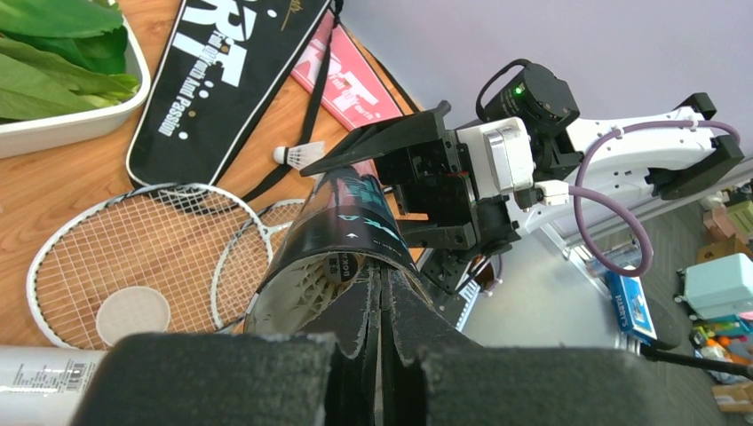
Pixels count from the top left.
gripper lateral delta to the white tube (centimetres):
28 left
